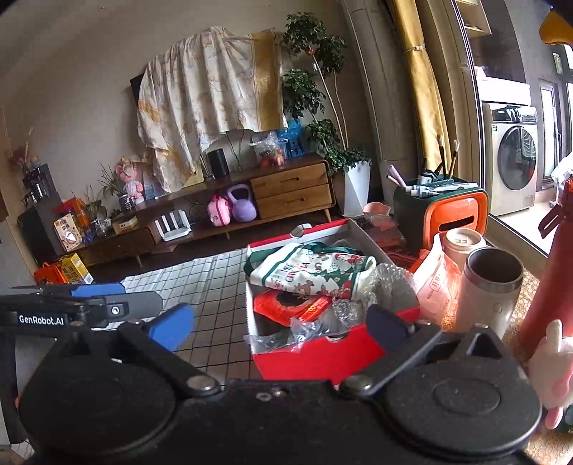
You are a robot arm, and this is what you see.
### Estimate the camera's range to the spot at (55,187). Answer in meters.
Depth: 1.951 meters.

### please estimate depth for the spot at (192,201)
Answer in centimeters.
Somewhere near 210.2 centimeters.

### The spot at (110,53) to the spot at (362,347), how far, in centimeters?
roughly 261.2 centimeters

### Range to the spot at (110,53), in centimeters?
About 146.3 centimeters from the camera.

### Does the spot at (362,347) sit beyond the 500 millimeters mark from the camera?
nope

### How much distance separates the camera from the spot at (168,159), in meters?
About 1.833 meters from the camera.

